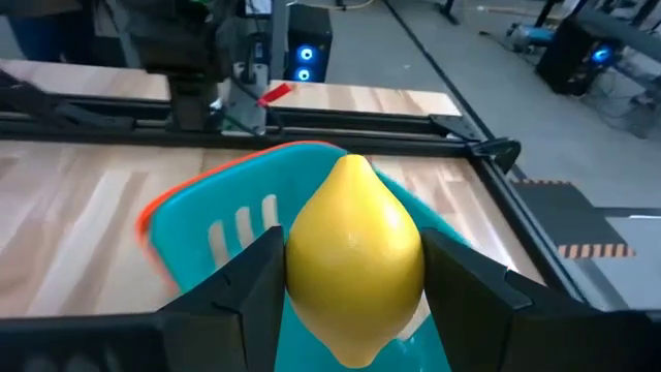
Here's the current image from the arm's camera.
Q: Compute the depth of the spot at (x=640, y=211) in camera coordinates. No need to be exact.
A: 191cm
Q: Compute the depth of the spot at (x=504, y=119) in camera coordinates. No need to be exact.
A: 248cm
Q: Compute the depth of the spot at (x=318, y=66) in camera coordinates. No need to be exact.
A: 182cm
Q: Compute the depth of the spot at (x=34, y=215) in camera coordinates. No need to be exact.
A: 31cm
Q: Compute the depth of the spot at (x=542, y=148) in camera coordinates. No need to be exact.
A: 226cm
